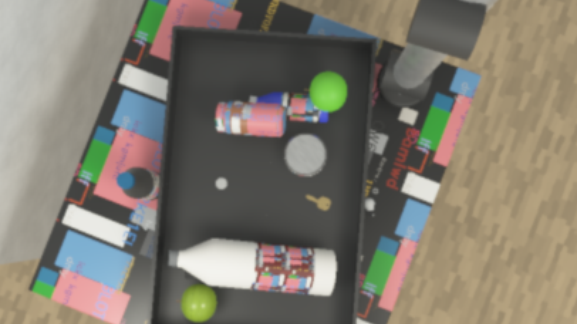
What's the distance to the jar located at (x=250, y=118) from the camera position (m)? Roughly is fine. 1.5 m
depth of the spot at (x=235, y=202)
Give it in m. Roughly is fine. 1.6 m
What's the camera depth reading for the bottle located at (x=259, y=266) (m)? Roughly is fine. 1.5 m
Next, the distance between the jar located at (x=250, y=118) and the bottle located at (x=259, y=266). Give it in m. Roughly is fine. 0.3 m
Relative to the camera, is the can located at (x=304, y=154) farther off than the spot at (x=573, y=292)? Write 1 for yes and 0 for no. 0
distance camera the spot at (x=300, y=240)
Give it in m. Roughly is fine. 1.6 m
